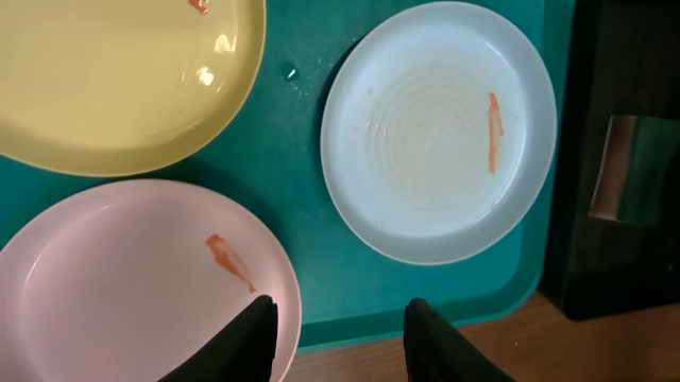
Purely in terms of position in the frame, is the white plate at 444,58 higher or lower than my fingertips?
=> Higher
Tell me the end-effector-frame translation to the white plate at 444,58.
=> Right 7.5 centimeters, up 4.9 centimeters and forward 19.7 centimeters
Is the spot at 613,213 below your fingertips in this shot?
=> Nope
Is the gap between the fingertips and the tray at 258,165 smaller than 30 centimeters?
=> Yep
